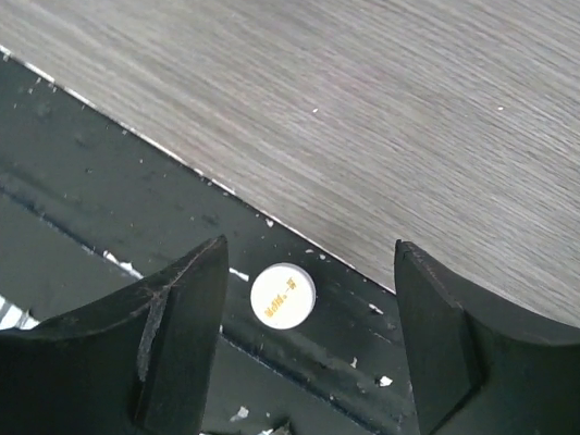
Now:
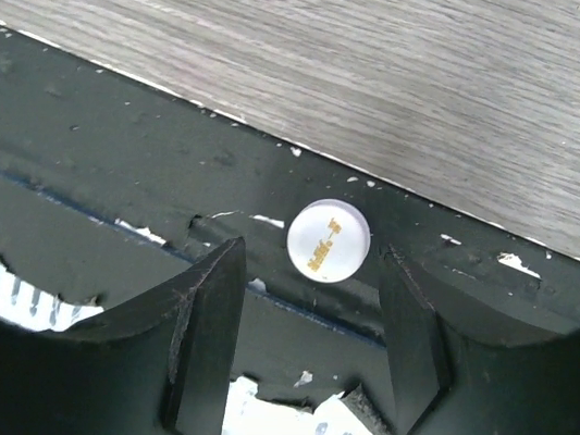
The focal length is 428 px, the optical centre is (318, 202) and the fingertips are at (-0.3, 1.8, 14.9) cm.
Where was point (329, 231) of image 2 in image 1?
[286, 287]
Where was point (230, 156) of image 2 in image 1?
[216, 217]
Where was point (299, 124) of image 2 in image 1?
[276, 203]
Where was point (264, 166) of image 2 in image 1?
[242, 230]
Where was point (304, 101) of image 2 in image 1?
[283, 187]
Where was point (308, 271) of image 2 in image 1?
[263, 317]
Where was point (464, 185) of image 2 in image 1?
[390, 269]
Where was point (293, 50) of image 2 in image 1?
[282, 149]
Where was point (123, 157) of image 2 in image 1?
[125, 202]
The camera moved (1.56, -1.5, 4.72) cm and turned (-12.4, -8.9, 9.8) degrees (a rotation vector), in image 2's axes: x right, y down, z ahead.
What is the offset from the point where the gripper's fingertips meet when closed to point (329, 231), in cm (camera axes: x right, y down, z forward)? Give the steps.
Match in image 1: (286, 287)
Lens distortion: small
Corrected for the turn = (286, 287) rotated by (12.4, 8.9, -9.8) degrees = (359, 192)
Parallax in y = 192 - 231 = -39 px
Pixels from centre = 192 - 202 = -10 px
Depth = (focal length × move down - pixels from centre × move ahead) / parallax = (428 × (-1.5) - (-10) × 4.72) / (-39) = (-642 - (-47.2)) / (-39) = -594.8 / (-39) = 15.3 cm
Right of the camera = (x - centre x) × depth / focal length = (329 - 318) × 15.3 / 428 = 0.4 cm
Down from the camera = (y - centre y) × depth / focal length = (231 - 202) × 15.3 / 428 = 1.0 cm
Offset = (right, down, depth) - fingertips = (0.4, 1.0, 15.3) - (-0.3, 1.8, 14.9) = (0.7, -0.8, 0.4) cm
Between the fingers? maybe
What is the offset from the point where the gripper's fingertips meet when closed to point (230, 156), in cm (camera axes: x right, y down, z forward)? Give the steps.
Match in image 1: (216, 217)
Lens distortion: small
Corrected for the turn = (216, 217) rotated by (12.4, 8.9, -9.8) degrees = (279, 136)
Parallax in x = 279 - 230 = 49 px
Pixels from centre = 279 - 318 = -39 px
Depth = (focal length × move right - pixels from centre × move ahead) / parallax = (428 × 1.56 - (-39) × 4.72) / 49 = (667.68 - (-184.08)) / 49 = 851.76 / 49 = 17.4 cm
Right of the camera = (x - centre x) × depth / focal length = (230 - 318) × 17.4 / 428 = -3.6 cm
Down from the camera = (y - centre y) × depth / focal length = (156 - 202) × 17.4 / 428 = -1.9 cm
Offset = (right, down, depth) - fingertips = (-3.6, -1.9, 17.4) - (-0.3, 1.8, 14.9) = (-3.3, -3.7, 2.5) cm
Between the fingers? no
